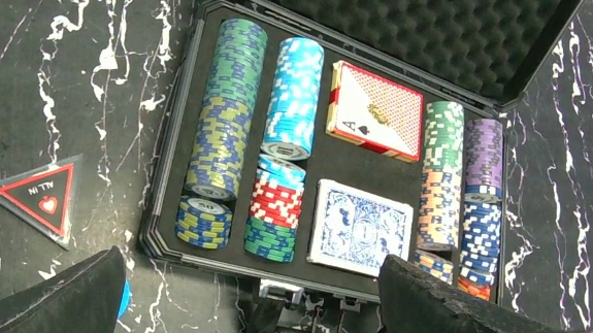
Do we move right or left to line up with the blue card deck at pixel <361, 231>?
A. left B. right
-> B
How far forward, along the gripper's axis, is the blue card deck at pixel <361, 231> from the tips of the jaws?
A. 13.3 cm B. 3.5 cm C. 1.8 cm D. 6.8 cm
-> A
